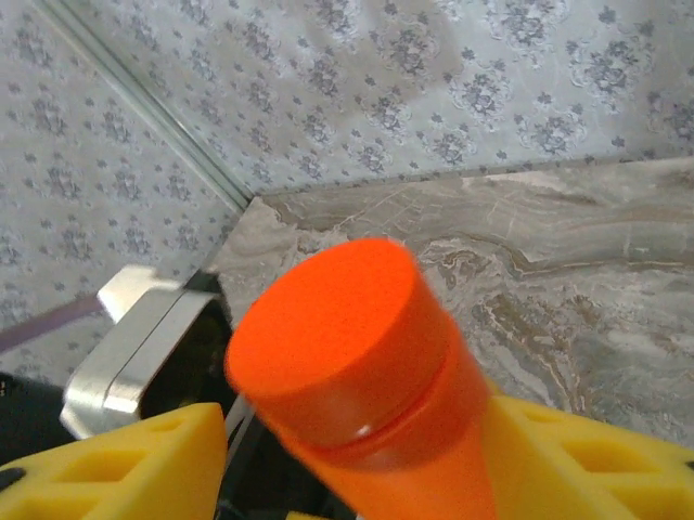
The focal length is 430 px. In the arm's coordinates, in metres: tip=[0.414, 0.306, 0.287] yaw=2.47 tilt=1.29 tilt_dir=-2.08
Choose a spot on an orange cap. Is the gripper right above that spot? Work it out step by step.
Orange cap: pixel (341, 346)
Where the gripper would land: (353, 420)
Gap right in the picture ≈ 0.010 m, ignoring height (the point only appears left of the landing spot because of the viewpoint)
Gap up in the picture ≈ 0.003 m
Picture right, in the arm's axes = (cos(yaw), sin(yaw)) = (cos(2.47), sin(2.47)) = (-0.783, 0.622)
Picture up, in the arm's axes = (-sin(yaw), cos(yaw)) = (-0.622, -0.783)
Move = gap right · picture right + gap up · picture up = 0.010 · (-0.783, 0.622) + 0.003 · (-0.622, -0.783) = (-0.010, 0.004) m
New position = tip + move = (0.414, 0.306) + (-0.010, 0.004) = (0.404, 0.310) m
Length of the move = √((-0.010)² + 0.004²) = 0.011 m
Lined up (within 0.02 m)? 0.011 < 0.02, so yes
